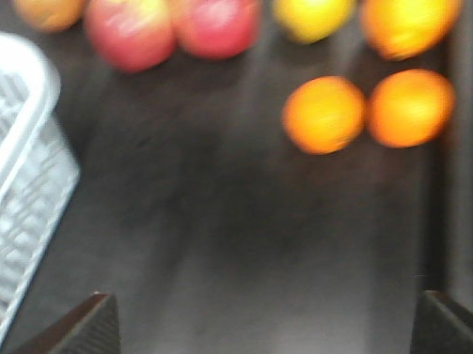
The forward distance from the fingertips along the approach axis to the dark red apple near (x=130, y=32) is 41.7cm.
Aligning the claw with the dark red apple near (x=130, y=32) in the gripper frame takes 13.7cm left and 6.7cm up.
